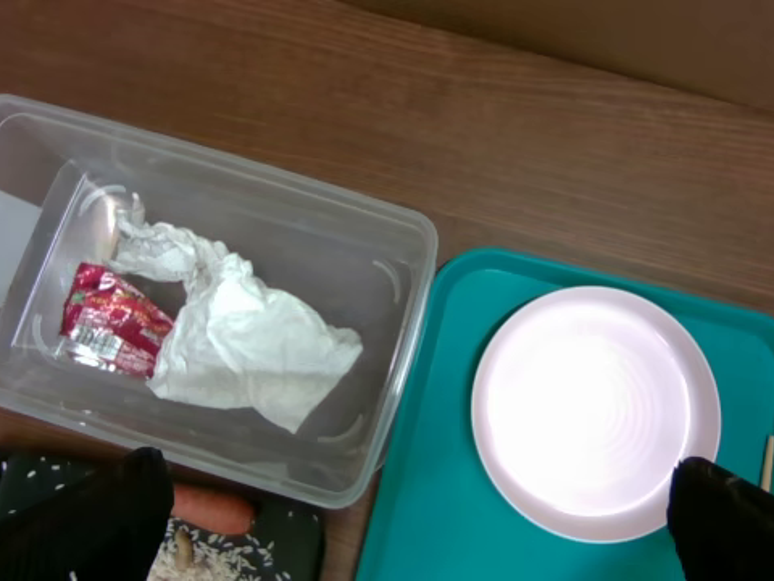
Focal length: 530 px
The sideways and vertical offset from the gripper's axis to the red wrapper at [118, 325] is 9 inches left and 5 inches down.
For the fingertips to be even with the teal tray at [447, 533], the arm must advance 8 inches.
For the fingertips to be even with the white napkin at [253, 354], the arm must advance 10 inches.
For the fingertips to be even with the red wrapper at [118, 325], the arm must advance 10 inches.
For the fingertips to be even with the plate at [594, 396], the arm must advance 10 inches.
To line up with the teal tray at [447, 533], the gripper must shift right.
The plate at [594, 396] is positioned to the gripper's right.
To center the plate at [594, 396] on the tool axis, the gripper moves 5 inches right and 7 inches down.
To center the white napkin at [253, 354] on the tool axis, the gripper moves 5 inches left and 5 inches down.
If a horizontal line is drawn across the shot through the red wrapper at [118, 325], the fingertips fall below it.
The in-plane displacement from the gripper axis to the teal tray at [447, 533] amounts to 1 inch right and 10 inches down.
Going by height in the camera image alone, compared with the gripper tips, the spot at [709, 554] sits lower.
